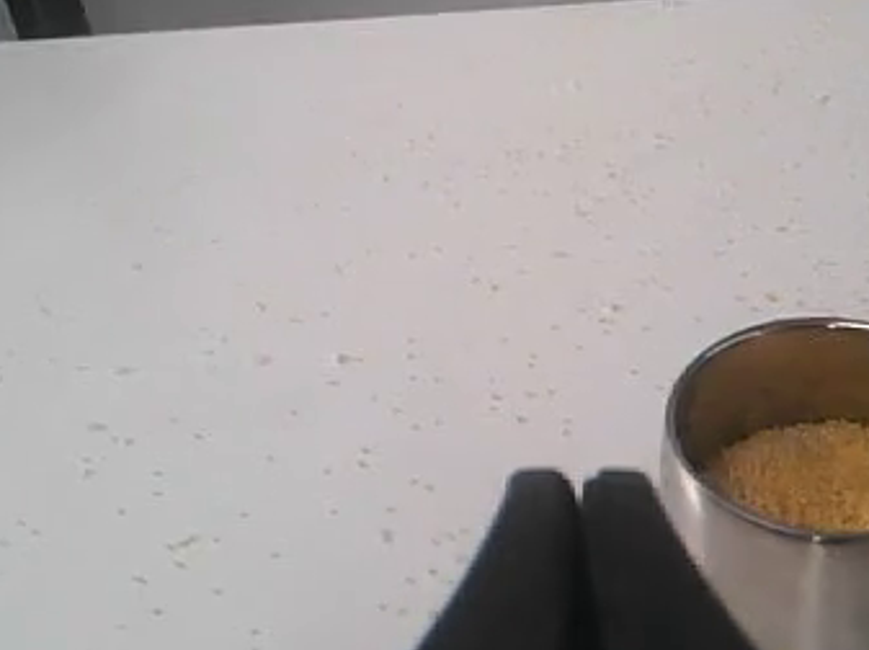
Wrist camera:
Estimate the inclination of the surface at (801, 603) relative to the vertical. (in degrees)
5 degrees
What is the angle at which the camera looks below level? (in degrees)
35 degrees
